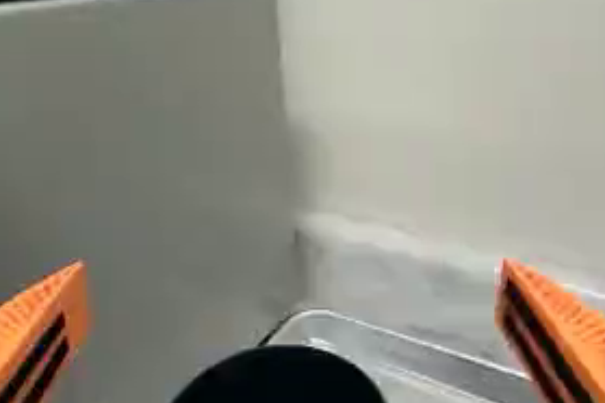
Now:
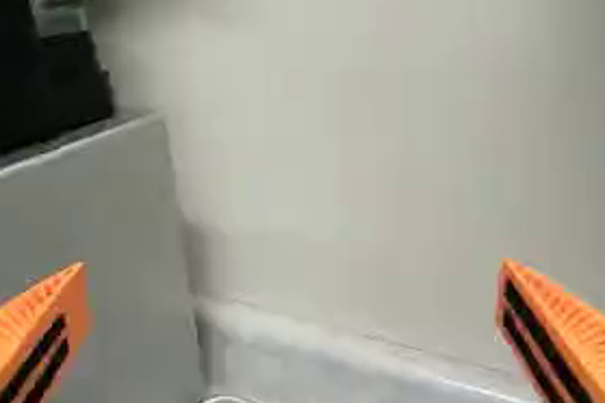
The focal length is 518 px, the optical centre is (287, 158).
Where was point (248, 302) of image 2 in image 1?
[350, 213]
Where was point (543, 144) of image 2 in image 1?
out of view
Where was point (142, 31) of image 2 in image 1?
out of view
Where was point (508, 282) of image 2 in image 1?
on the gripper
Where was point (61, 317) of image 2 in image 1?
on the gripper
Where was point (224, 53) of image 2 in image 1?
out of view
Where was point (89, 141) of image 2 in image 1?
out of view
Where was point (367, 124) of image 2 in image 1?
out of view
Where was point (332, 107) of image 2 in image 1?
out of view
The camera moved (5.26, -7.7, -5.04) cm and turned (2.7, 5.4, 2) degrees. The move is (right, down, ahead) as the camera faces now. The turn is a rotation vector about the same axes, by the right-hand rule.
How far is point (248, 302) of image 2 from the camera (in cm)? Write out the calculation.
Match in image 1: (350, 213)
Lens distortion: small
Corrected for the turn = (350, 213) rotated by (-2.7, -5.4, -2) degrees = (303, 236)
Disparity in y = 236 − 302 = -66 px
Pixels from centre = 236 − 158 = 78 px
Depth = (focal length × move down − pixels from centre × move ahead) ÷ disparity = (518 × (-7.7) − 78 × (-5.04)) ÷ (-66) = (-3988.6 − (-393.12)) ÷ (-66) = -3595.48 ÷ (-66) = 54.5 cm
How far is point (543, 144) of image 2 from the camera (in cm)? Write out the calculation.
Match in image 1: out of view, so can't triangulate
Depth ≈ 36.3 cm
